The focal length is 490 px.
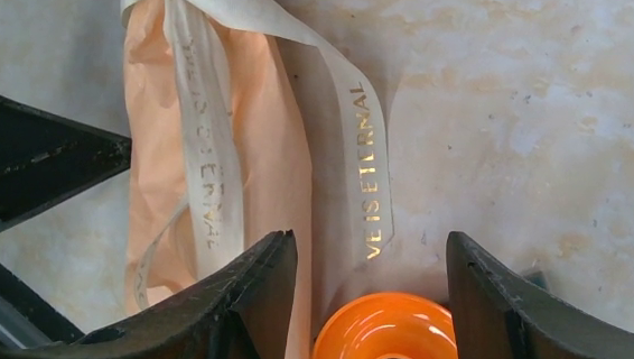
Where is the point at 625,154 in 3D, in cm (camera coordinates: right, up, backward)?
(14.2, 1.2, -20.5)

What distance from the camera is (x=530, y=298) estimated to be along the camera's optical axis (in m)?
0.088

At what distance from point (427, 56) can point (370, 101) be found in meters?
0.039

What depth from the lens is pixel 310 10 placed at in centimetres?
28.3

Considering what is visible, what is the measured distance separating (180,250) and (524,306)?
0.649 ft

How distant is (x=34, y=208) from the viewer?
25.7cm

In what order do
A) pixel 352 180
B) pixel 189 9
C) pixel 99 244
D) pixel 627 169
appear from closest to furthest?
pixel 627 169 → pixel 189 9 → pixel 352 180 → pixel 99 244

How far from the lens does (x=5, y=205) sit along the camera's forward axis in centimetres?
24.7

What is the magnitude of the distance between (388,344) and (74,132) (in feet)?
0.643

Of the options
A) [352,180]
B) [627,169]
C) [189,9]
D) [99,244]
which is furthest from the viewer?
[99,244]

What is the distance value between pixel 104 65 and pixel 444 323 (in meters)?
0.290

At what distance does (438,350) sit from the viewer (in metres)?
0.223

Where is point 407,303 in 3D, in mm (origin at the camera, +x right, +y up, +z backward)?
(43, -59, -227)

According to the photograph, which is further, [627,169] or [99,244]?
[99,244]

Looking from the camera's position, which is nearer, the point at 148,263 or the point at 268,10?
the point at 268,10

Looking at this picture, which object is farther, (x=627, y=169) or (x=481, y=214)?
(x=481, y=214)

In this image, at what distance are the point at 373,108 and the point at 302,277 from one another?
0.318ft

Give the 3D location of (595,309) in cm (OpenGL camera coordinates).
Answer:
(13.0, -6.1, -21.1)

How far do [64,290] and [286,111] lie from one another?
24.7 centimetres

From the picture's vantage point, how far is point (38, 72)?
394 millimetres

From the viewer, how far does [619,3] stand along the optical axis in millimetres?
207

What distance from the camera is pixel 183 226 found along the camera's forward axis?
0.813ft

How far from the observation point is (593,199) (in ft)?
0.694
